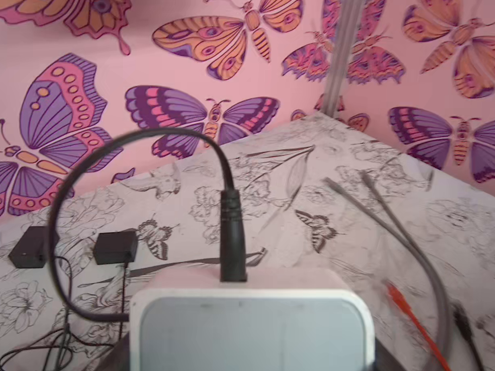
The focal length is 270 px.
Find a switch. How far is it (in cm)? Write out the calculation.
Position in the image: (249, 350)
Edges: (130, 352), (374, 352)
Apparent span = 374 - 130 = 244 px
Physical span ≈ 6.8 cm
Depth = focal length · physical span / apparent span = 270 · 6.8 / 244 = 7.5 cm
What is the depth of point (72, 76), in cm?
40.2
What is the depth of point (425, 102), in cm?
62.7
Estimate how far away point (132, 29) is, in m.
0.423
